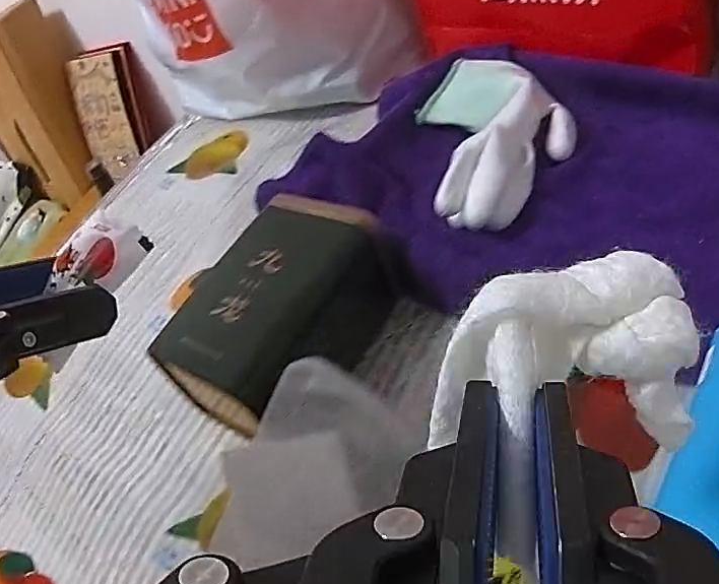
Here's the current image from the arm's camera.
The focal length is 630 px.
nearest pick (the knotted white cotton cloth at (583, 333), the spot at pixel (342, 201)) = The knotted white cotton cloth at (583, 333).
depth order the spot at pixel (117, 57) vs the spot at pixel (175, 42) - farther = The spot at pixel (117, 57).
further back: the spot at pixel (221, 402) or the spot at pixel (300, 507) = The spot at pixel (221, 402).
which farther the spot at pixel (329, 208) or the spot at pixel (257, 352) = The spot at pixel (329, 208).
